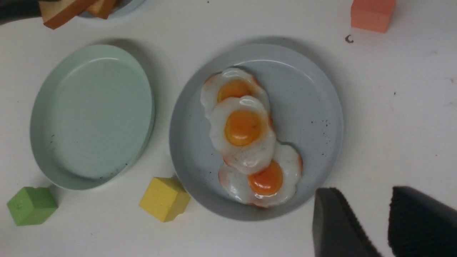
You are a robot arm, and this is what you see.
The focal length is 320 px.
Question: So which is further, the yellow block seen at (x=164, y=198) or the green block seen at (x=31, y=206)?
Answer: The green block is deeper.

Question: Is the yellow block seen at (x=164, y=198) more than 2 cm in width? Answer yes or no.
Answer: Yes.

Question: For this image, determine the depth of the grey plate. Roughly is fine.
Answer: I'd estimate 33 cm.

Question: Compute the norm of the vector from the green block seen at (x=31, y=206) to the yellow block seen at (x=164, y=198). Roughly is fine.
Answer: They're about 18 cm apart.

